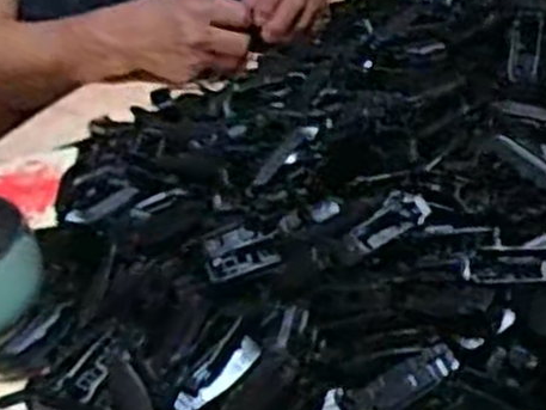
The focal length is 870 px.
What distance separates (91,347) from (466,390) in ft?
0.696

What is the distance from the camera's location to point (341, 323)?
1.417 ft

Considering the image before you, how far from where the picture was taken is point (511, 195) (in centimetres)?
43.0

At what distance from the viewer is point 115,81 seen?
0.886 m

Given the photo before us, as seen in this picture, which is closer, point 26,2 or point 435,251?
point 435,251

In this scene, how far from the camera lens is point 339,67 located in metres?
0.541

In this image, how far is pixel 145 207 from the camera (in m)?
0.548

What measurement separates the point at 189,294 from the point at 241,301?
0.040m

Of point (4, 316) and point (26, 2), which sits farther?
point (26, 2)

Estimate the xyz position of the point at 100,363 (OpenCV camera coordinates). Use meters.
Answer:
(-0.089, 0.084, 0.476)

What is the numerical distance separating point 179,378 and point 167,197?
0.462 feet

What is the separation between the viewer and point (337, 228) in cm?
44.9

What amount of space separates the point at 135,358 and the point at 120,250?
3.49 inches

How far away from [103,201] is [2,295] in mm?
81

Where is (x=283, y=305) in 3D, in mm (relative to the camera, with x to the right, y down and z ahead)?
(6, 52, 458)

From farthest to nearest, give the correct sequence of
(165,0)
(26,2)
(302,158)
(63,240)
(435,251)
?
(26,2) → (165,0) → (63,240) → (302,158) → (435,251)

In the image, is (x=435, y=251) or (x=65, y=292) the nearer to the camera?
(x=435, y=251)

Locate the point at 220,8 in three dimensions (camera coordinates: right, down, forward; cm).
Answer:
(-4.8, -18.8, 86.2)

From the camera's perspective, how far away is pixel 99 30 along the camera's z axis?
884mm

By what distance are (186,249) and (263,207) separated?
51 millimetres

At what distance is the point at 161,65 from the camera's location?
86.5 centimetres

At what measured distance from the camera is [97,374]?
472 millimetres

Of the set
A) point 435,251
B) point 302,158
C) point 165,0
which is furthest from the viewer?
point 165,0
